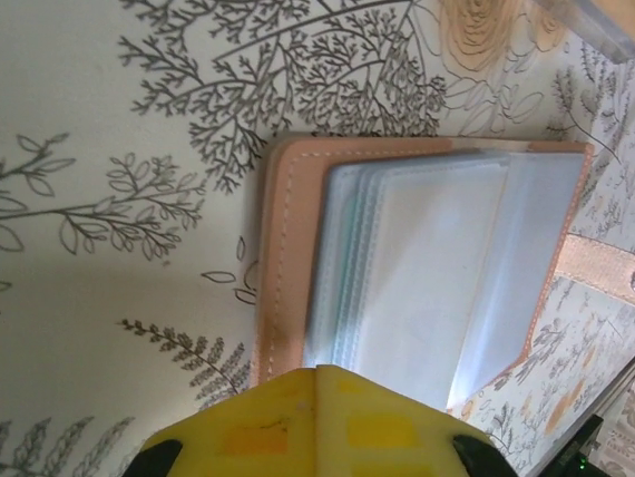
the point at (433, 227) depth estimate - 4 in.
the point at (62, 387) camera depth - 3 in.
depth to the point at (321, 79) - 3 in.
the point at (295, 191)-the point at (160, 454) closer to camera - The point at (160, 454).
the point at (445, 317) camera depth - 5 in.
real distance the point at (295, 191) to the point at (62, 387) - 2 in.
